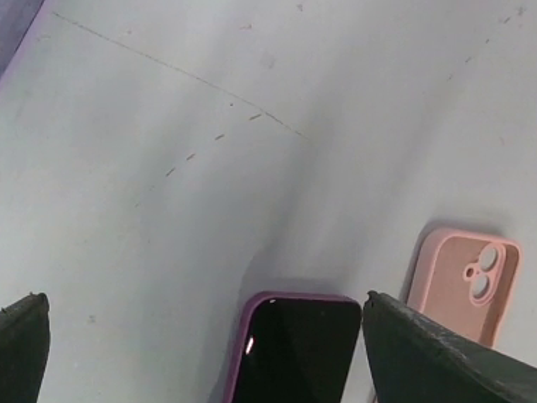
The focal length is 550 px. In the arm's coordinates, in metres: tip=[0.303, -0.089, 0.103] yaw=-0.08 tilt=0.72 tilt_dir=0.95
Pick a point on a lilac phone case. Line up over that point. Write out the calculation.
Lilac phone case: pixel (259, 297)
Going straight down, the gripper lands at: (113, 225)
Error right in the picture ≈ 0.068 m
Error up in the picture ≈ -0.043 m
Picture right, in the arm's axes = (cos(yaw), sin(yaw)) = (cos(-0.08), sin(-0.08)) = (0.997, -0.080)
Picture up, in the arm's axes = (-sin(yaw), cos(yaw)) = (0.080, 0.997)
Move = error right · picture right + error up · picture up = 0.068 · (0.997, -0.080) + (-0.043) · (0.080, 0.997) = (0.064, -0.048) m
Target = tip + move = (0.303, -0.089) + (0.064, -0.048) = (0.367, -0.137) m
Length of the move = √(0.064² + (-0.048)²) = 0.080 m
Lined up before the move (within 0.02 m)? 0.080 ≥ 0.02, so no
